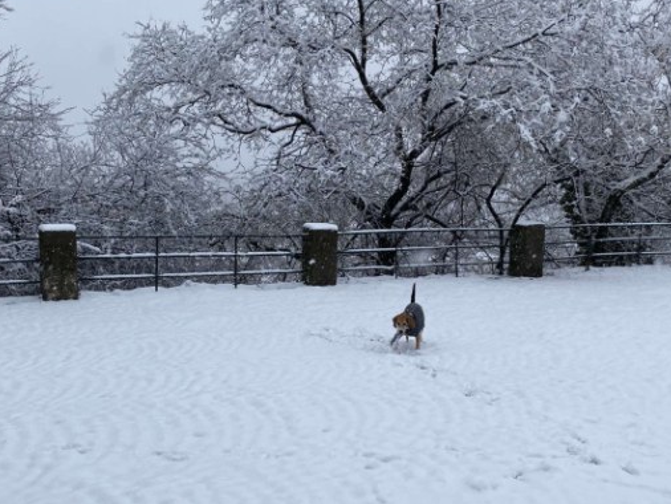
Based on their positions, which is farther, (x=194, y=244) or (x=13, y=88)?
(x=194, y=244)

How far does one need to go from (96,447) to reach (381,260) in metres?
12.7

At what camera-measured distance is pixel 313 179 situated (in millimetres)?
16611

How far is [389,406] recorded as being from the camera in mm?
6877

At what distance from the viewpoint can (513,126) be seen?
15425 millimetres

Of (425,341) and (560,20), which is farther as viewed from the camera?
(560,20)

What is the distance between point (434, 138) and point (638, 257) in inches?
308

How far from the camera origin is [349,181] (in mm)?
16357

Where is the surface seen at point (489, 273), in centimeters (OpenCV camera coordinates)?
(381, 55, 1682)

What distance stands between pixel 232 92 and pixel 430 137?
16.1 ft

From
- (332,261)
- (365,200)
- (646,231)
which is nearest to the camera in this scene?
(332,261)

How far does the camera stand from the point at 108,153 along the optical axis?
16.8m

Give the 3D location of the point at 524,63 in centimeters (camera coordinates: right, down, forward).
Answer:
(420, -420, 1540)

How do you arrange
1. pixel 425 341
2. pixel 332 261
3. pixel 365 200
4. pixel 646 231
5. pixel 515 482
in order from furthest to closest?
pixel 646 231 → pixel 365 200 → pixel 332 261 → pixel 425 341 → pixel 515 482

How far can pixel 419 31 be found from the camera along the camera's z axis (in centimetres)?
1608

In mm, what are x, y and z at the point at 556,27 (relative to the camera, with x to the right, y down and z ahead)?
(4894, -4975, 15389)

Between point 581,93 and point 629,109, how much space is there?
1105mm

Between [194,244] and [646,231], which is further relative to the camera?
[646,231]

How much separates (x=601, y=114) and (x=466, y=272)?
5.02 meters

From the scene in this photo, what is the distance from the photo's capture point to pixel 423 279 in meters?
15.5

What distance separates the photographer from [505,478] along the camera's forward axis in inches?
205

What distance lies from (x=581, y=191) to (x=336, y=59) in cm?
819

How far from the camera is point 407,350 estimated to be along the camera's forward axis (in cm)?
917
